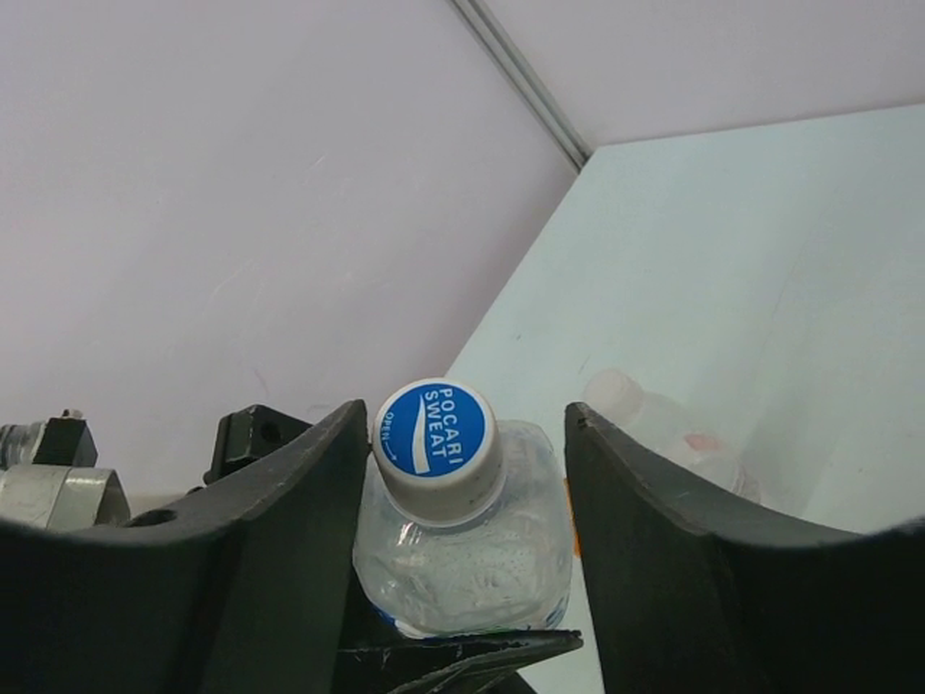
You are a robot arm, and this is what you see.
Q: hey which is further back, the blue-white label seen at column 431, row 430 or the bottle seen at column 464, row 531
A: That's the bottle.
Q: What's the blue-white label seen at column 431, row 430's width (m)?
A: 0.026 m or so.
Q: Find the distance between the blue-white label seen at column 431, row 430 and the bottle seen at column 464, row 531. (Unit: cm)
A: Looks like 4.1 cm.
